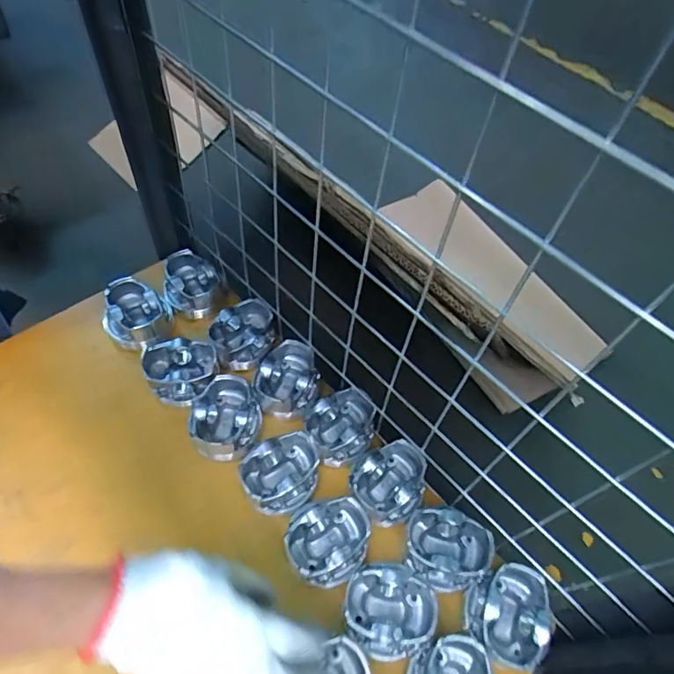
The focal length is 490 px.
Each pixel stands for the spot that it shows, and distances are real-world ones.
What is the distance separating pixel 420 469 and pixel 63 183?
1074 mm

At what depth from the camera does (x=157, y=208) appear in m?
0.638

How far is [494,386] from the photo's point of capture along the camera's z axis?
359 millimetres

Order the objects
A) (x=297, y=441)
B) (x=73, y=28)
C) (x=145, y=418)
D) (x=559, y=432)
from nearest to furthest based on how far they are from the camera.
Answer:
(x=559, y=432) < (x=297, y=441) < (x=145, y=418) < (x=73, y=28)

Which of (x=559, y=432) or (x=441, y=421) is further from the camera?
(x=441, y=421)

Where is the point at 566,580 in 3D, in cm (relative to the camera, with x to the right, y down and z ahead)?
(20.3, 21.5, 43.6)

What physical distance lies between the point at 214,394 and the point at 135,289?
0.593 feet

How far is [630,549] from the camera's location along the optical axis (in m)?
0.344

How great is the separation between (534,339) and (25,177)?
1238 millimetres

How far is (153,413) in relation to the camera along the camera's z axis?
58.6 centimetres

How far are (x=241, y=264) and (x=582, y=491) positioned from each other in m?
0.427

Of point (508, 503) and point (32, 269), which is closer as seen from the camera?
point (508, 503)

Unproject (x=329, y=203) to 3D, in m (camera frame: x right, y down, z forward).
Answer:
(-0.006, -0.104, 0.386)

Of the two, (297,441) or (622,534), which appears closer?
(622,534)

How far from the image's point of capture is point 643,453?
288 mm

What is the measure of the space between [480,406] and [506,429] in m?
0.025

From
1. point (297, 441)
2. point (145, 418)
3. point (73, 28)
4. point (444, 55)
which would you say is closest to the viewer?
point (444, 55)

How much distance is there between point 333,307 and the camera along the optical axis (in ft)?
1.563

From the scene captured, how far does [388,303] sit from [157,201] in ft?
1.255

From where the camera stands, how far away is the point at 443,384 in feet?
1.316

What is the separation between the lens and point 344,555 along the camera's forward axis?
1.505 feet

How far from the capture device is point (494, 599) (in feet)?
1.468

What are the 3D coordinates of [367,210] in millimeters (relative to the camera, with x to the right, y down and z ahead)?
(22, -91, 355)
